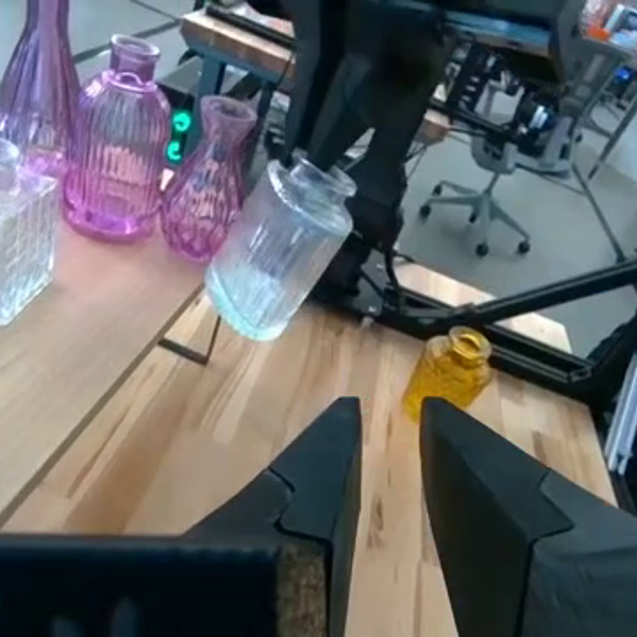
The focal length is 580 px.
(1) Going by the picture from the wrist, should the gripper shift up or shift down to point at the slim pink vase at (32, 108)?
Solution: Shift up, then it points at the slim pink vase at (32, 108).
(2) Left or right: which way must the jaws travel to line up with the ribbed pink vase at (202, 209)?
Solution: Left, as far as I can tell.
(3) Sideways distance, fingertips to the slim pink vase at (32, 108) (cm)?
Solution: Around 21.7cm left.
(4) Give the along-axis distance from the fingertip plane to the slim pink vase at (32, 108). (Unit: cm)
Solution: Around 30.3cm forward.
